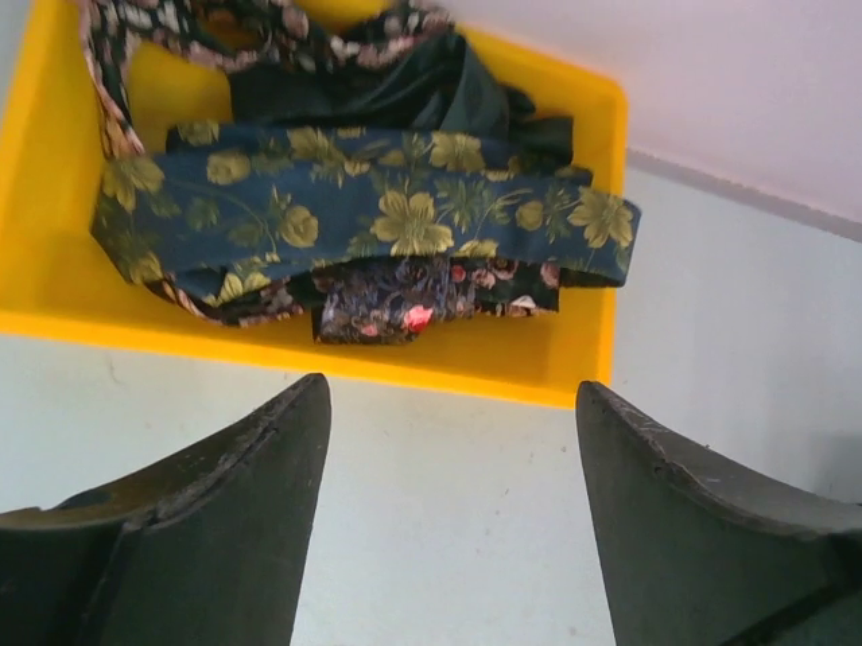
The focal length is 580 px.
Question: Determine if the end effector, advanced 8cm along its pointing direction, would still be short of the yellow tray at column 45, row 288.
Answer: yep

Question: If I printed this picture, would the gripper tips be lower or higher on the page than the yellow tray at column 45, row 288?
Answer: lower

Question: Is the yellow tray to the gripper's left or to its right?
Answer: left

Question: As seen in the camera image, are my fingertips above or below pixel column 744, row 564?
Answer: above

